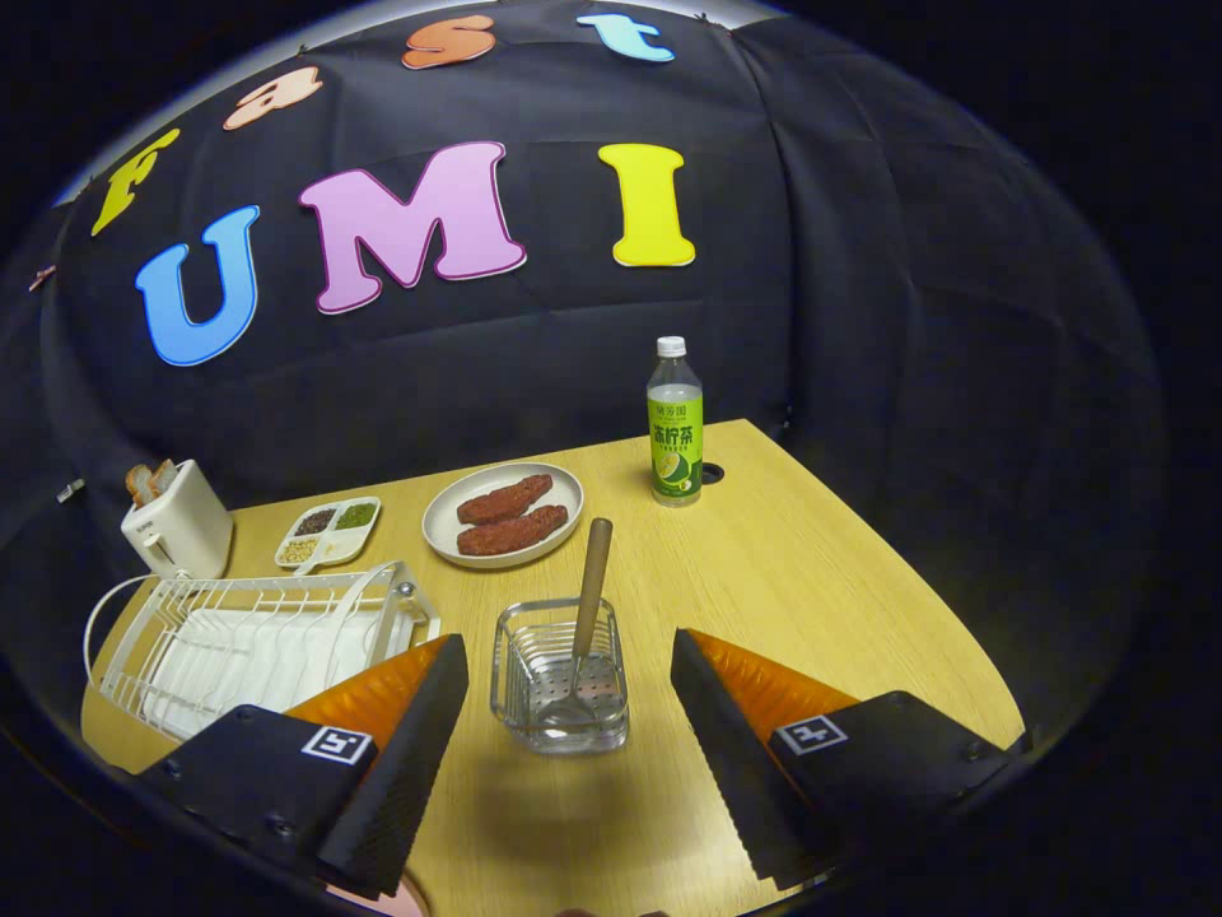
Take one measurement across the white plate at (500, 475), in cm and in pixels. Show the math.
Actual size ≈ 20.3 cm
Edges: (424, 536), (583, 496)
Size in the image = √((583 - 424)² + (536 - 496)²) = 164 px
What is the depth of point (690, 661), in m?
0.119
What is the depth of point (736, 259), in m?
0.636
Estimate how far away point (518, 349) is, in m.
0.653
